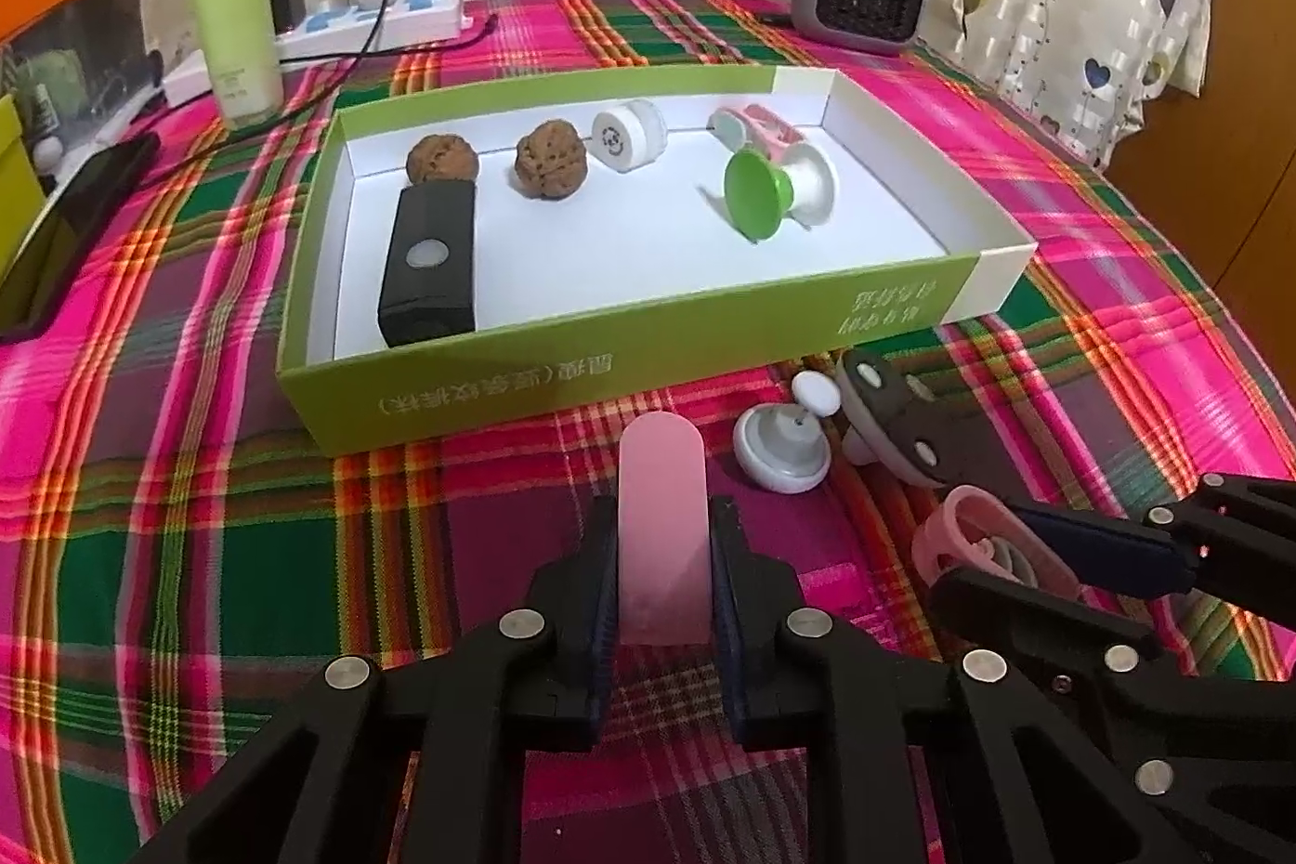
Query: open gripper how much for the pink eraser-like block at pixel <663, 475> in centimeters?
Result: 1.7
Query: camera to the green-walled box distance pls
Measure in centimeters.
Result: 12.7
